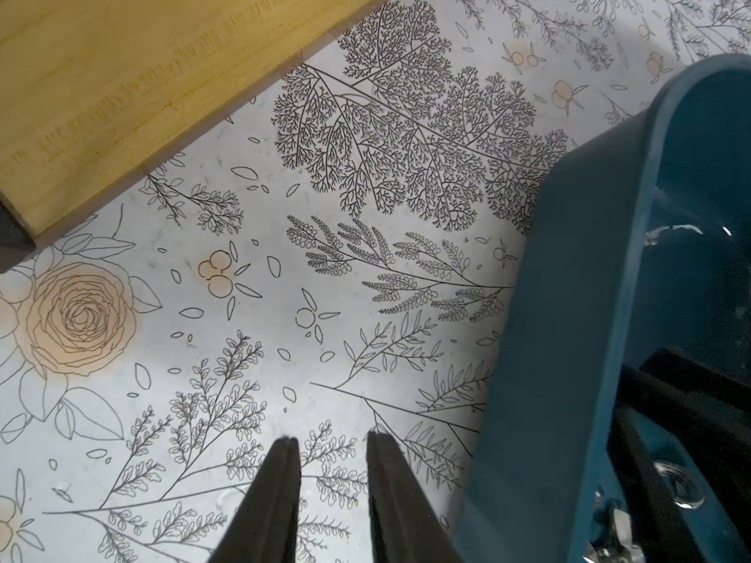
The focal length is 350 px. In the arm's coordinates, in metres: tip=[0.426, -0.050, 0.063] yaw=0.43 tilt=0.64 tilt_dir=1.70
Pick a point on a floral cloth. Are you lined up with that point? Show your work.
Floral cloth: pixel (53, 410)
Where the gripper would land if lowered straight down: (299, 398)
Offset right in the picture ≈ -0.089 m
Offset up in the picture ≈ 0.001 m
Picture right, in the arm's axes = (cos(yaw), sin(yaw)) = (cos(0.43), sin(0.43)) = (0.909, 0.417)
Picture up, in the arm's axes = (-sin(yaw), cos(yaw)) = (-0.417, 0.909)
Move = offset right * picture right + offset up * picture up = -0.089 * (0.909, 0.417) + 0.001 * (-0.417, 0.909) = (-0.081, -0.036) m
Goal = tip + move = (0.426, -0.050) + (-0.081, -0.036) = (0.345, -0.086) m
Length of the move = sqrt((-0.081)^2 + (-0.036)^2) = 0.089 m
Lined up (within 0.02 m)? 0.089 >= 0.02, so no
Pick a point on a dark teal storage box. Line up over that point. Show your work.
Dark teal storage box: pixel (702, 179)
Where the gripper would land if lowered straight down: (299, 398)
Offset right in the picture ≈ 0.201 m
Offset up in the picture ≈ 0.091 m
Picture right, in the arm's axes = (cos(yaw), sin(yaw)) = (cos(0.43), sin(0.43)) = (0.909, 0.417)
Picture up, in the arm's axes = (-sin(yaw), cos(yaw)) = (-0.417, 0.909)
Move = offset right * picture right + offset up * picture up = 0.201 * (0.909, 0.417) + 0.091 * (-0.417, 0.909) = (0.145, 0.167) m
Goal = tip + move = (0.426, -0.050) + (0.145, 0.167) = (0.571, 0.117) m
Length of the move = sqrt(0.145^2 + 0.167^2) = 0.221 m
Lined up before the move (within 0.02 m)? 0.221 >= 0.02, so no
